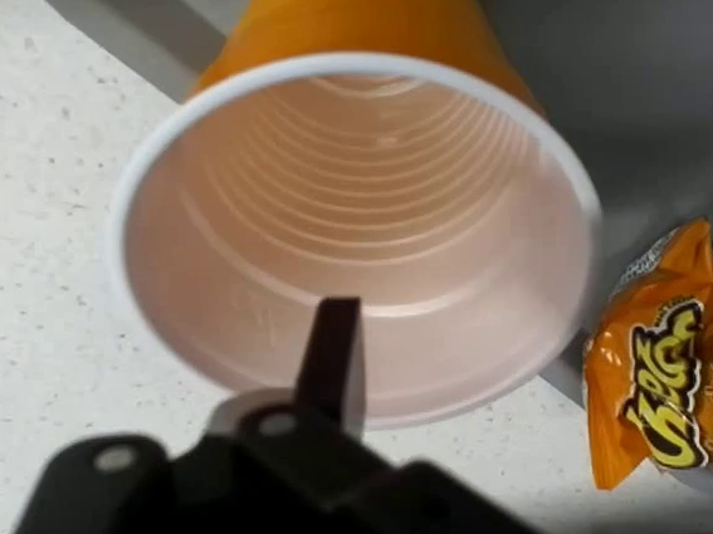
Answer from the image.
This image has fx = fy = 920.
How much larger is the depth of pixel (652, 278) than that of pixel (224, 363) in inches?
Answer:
by 4 in
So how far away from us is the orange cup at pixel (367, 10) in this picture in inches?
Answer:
Maybe 7 in.
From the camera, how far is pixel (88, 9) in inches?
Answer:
Depth: 10 in.
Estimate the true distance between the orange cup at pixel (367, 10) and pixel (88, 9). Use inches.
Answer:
It comes to 5 in.
